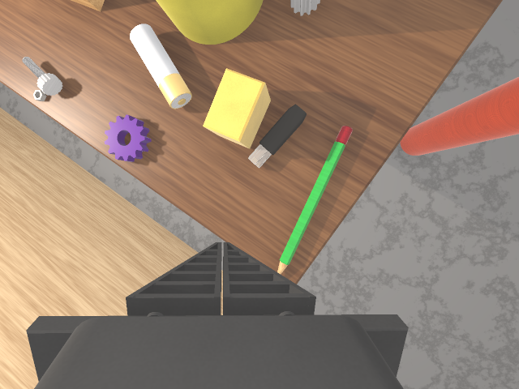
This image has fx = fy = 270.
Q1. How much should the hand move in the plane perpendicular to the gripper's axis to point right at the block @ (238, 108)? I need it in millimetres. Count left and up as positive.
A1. -11, 66

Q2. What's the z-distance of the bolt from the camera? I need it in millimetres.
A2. 249

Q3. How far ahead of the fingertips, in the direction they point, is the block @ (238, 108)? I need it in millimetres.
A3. 72

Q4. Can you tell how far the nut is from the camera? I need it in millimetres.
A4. 272

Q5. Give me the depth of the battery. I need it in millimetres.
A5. 220

